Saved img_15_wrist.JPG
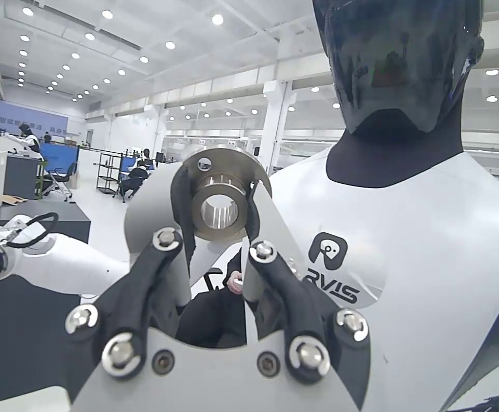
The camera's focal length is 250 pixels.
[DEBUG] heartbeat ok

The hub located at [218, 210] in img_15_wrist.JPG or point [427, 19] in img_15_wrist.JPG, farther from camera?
point [427, 19] in img_15_wrist.JPG
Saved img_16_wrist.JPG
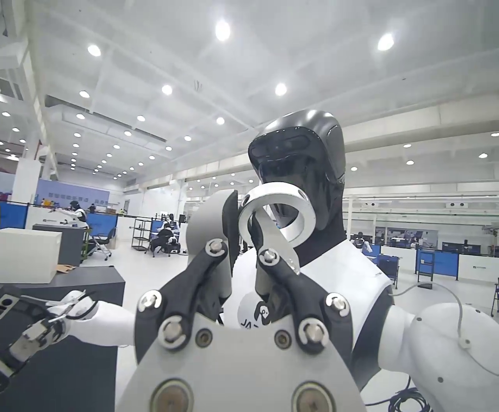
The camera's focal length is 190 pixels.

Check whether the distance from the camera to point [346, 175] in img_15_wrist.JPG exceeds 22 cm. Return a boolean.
true
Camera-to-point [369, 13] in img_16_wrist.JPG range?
272.3 cm
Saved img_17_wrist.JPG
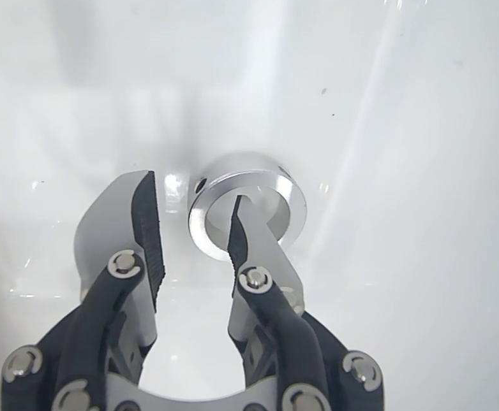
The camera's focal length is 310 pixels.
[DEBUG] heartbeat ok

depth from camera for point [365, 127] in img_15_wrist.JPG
31.3 cm
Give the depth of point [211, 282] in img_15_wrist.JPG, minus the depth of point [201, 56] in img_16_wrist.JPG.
-231.8 cm
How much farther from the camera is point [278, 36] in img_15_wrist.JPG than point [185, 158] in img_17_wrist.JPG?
509.9 cm
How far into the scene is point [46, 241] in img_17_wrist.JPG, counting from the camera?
13.2 cm
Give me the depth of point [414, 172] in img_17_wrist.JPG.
15.4 cm
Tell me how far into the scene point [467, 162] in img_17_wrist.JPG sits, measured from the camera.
15.7 cm
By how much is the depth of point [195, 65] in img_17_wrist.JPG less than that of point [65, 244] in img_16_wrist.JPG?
245.8 cm
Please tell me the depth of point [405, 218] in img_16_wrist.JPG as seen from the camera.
629.4 cm
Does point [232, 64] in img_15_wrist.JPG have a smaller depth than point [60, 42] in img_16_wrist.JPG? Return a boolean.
false
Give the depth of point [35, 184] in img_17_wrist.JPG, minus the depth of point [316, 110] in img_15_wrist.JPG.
-609.3 cm
